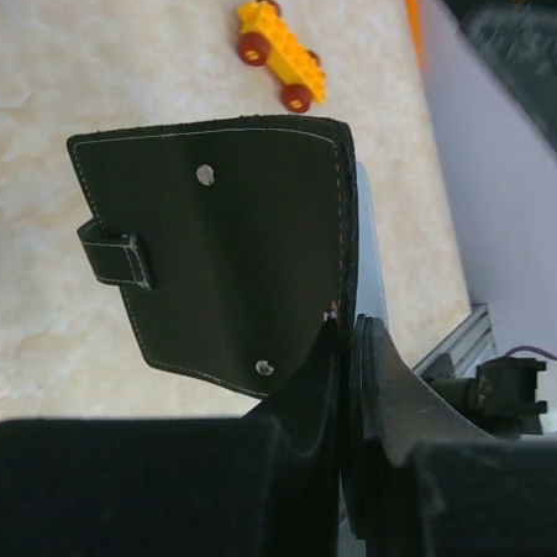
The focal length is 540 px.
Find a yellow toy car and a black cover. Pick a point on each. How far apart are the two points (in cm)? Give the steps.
Yellow toy car: at (268, 45), depth ≈ 46.5 cm
Black cover: at (225, 255), depth ≈ 17.0 cm
Gap across the image ≈ 19.0 cm
Depth gap = 46.5 - 17.0 = 29.5 cm
Distance = √(gap across the image² + depth gap²) = √(19.0² + 29.5²) = 35.1 cm
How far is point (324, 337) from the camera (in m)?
0.13
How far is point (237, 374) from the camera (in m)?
0.19
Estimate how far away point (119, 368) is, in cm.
32.6
